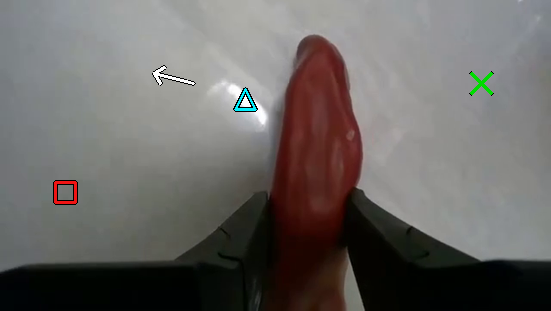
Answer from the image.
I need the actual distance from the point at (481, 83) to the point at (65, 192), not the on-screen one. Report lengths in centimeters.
The point at (481, 83) and the point at (65, 192) sit about 20.2 cm from each other.
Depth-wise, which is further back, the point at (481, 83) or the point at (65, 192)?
Comparing the point at (481, 83) with the point at (65, 192), the object at greater depth is the point at (481, 83).
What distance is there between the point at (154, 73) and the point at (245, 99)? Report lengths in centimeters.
The segment joining the point at (154, 73) and the point at (245, 99) has a length of 4.1 cm.
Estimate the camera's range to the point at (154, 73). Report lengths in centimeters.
The point at (154, 73) is at a depth of 12.3 cm.
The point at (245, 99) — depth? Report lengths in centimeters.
The point at (245, 99) lies at roughly 12.7 cm from the camera.
